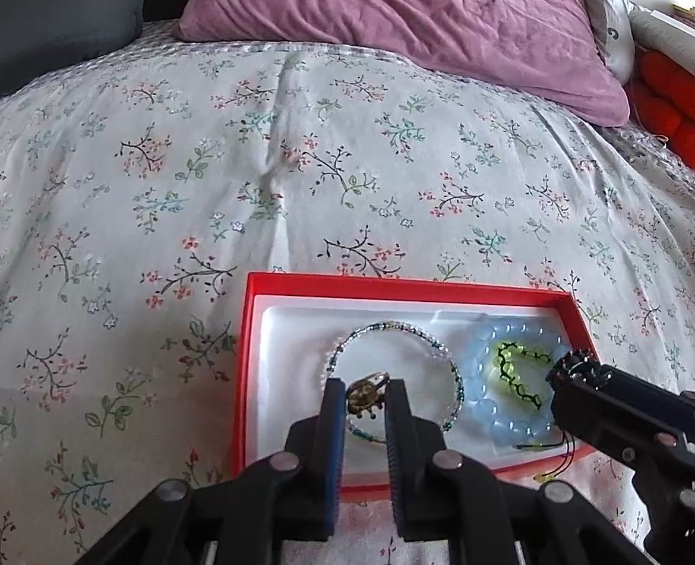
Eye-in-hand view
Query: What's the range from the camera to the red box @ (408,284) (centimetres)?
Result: About 17.0 centimetres.
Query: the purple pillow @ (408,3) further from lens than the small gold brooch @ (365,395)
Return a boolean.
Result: True
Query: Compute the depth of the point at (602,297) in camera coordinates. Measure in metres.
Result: About 0.258 metres.
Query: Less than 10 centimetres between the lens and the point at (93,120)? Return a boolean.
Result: False
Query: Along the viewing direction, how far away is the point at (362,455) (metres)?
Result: About 0.133 metres.
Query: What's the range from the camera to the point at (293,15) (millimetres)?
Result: About 417 millimetres.
